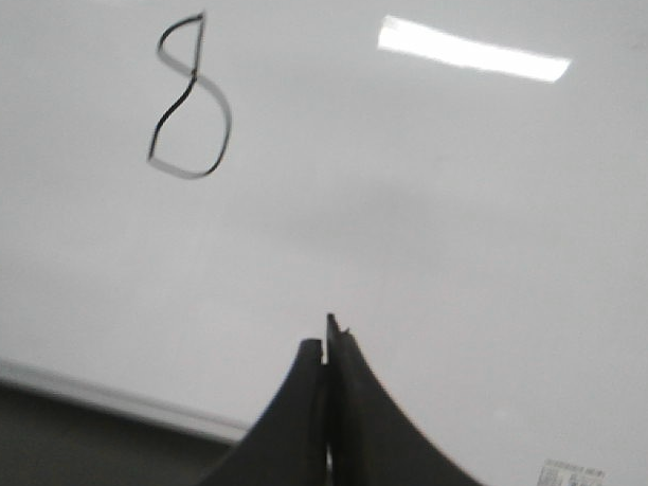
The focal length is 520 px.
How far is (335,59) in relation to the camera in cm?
34.9

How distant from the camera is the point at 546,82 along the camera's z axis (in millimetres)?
333

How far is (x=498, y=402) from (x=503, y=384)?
0.016 m

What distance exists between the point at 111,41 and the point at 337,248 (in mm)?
219

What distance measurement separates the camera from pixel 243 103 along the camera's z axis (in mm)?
368

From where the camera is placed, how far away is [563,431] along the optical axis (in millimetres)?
401

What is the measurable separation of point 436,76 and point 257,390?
0.921 ft

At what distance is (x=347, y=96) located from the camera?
35.5cm

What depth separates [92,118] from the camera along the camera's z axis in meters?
0.391

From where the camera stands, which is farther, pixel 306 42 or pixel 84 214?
pixel 84 214

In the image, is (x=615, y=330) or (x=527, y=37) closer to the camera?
(x=527, y=37)

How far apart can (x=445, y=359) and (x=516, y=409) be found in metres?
0.066

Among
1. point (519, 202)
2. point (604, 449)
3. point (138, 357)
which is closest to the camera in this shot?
point (519, 202)

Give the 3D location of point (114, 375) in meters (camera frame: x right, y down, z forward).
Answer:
(-0.180, 0.114, 0.452)

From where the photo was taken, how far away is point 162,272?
0.419 m

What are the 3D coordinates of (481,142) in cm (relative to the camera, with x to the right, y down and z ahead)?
(10.5, -6.7, 35.0)

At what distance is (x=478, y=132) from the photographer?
34.9 centimetres

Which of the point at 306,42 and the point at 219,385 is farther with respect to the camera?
the point at 219,385

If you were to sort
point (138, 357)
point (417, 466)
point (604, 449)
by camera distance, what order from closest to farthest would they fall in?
1. point (417, 466)
2. point (604, 449)
3. point (138, 357)

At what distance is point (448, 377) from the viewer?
1.327 feet

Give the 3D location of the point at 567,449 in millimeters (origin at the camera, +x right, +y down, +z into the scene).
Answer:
(185, 157, 405)

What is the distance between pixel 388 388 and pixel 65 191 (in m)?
0.298

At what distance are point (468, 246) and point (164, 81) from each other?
24.7 centimetres
